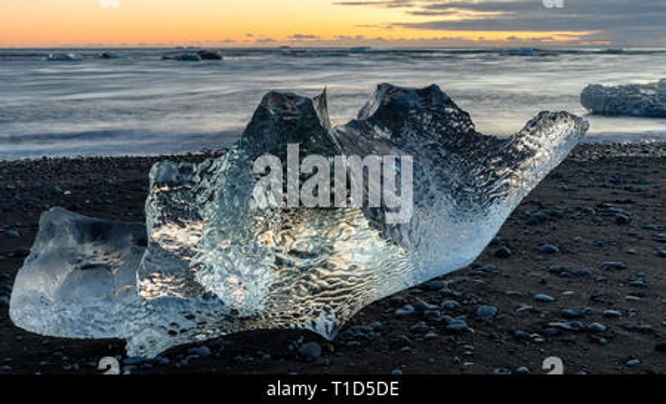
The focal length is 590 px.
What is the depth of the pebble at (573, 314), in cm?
322.1
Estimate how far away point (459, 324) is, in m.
3.072
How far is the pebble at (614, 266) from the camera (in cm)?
398.6
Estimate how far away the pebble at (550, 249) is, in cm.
436.7
